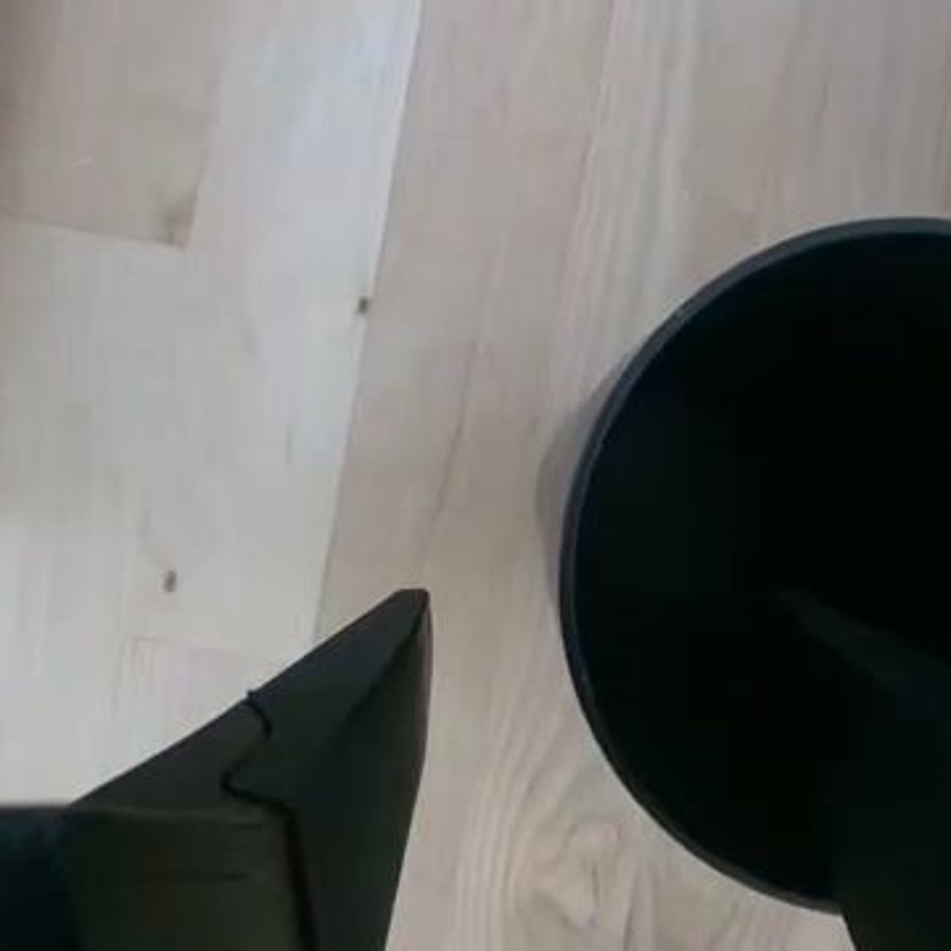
### In gripper coordinates, how is the dark cup @ (899,437) offset from the fingertips? A rough figure will do. Don't use digits.
right two inches / up one inch / forward two inches

